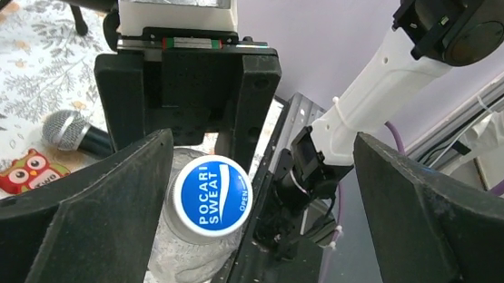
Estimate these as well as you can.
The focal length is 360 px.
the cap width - 0.03 m
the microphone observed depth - 0.42 m
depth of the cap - 0.12 m
